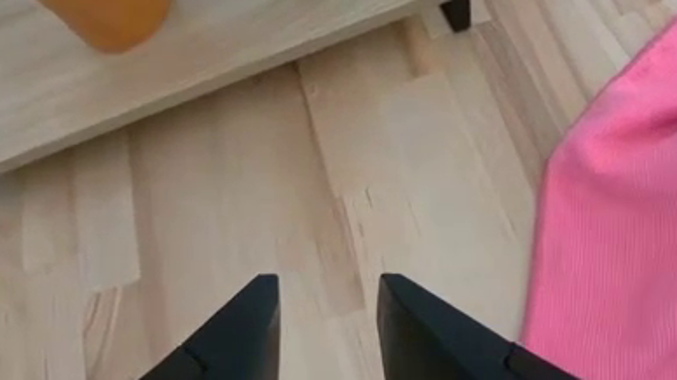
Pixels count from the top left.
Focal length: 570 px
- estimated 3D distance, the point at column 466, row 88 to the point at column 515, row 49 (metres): 0.04
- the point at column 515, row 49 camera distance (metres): 0.38
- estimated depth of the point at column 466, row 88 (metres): 0.38
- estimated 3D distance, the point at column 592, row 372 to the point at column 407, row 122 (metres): 0.18
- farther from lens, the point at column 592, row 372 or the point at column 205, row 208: point at column 205, row 208
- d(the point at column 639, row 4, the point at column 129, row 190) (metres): 0.36
